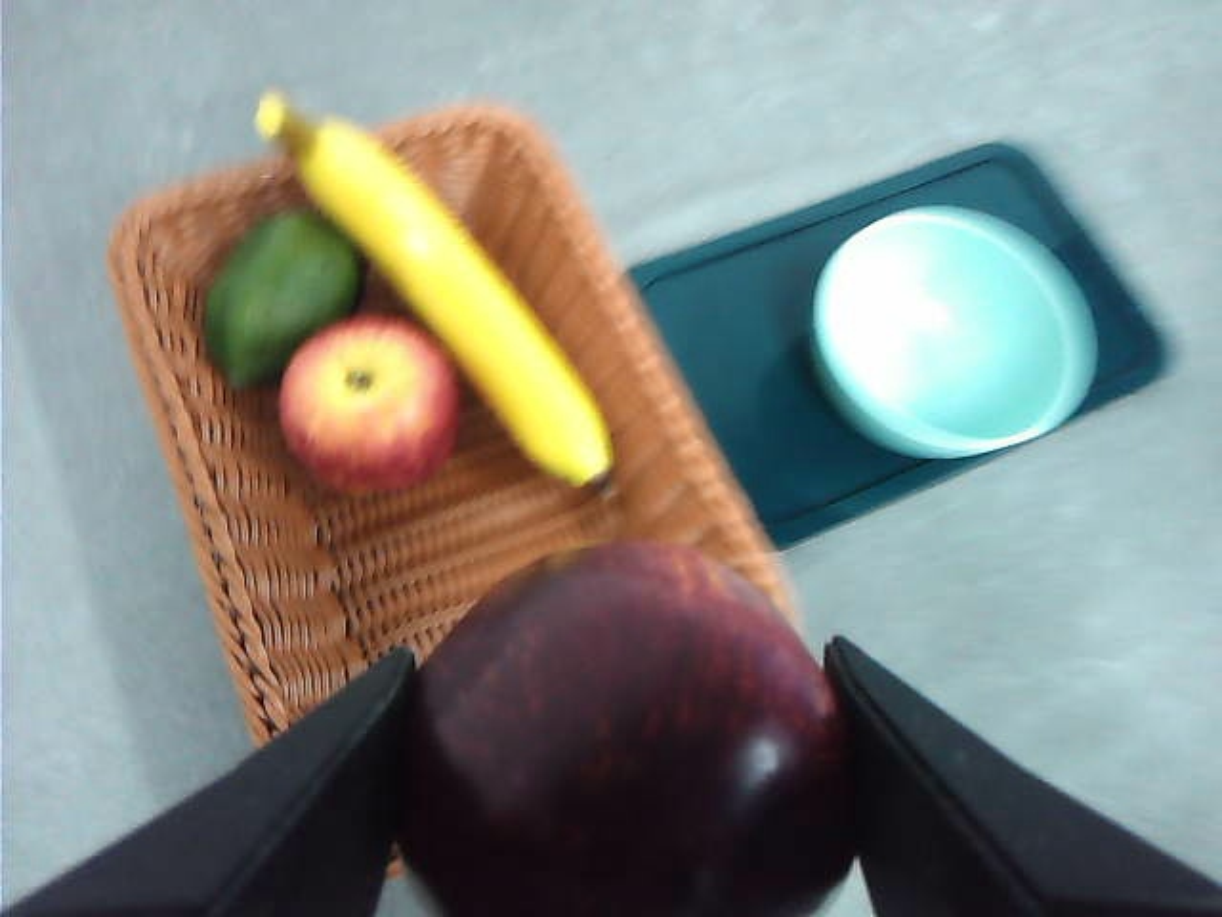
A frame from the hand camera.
Is the red apple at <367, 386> less broad than 5 cm?
No.
Does the green fruit at <291, 277> need to move down or up in the image so that it reaches the brown wicker basket at <319, 581>?
Down.
Would moving the red apple left or right bring it to the horizontal centre of the image?
Right.
Horizontal centring check: should the green fruit at <291, 277> move left or right, with the camera held still?
Right.
Centring the brown wicker basket at <319, 581> horizontally in the frame: does it need to travel right or left?
Right.
